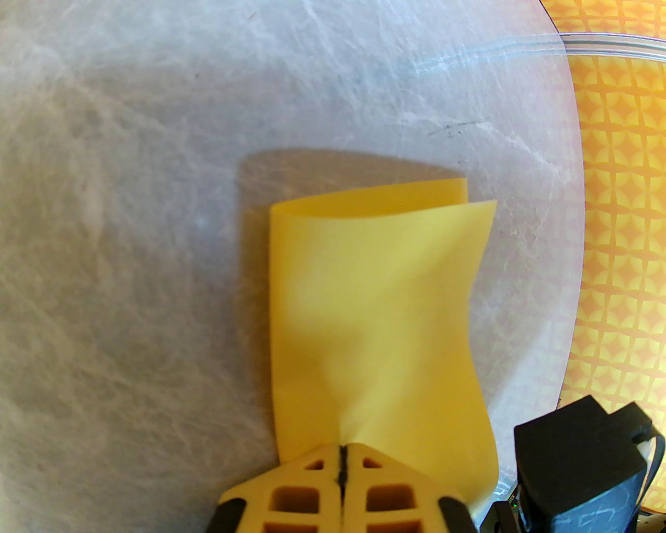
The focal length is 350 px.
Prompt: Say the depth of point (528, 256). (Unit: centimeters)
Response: 19.7 centimeters.

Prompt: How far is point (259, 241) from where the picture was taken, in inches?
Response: 2.7 inches.

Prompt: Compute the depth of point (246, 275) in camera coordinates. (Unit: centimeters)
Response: 6.8 centimeters.

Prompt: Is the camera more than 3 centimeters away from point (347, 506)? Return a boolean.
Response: True

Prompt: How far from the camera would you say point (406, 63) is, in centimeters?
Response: 9.2 centimeters.

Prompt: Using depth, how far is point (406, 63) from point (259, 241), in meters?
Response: 0.075 meters.

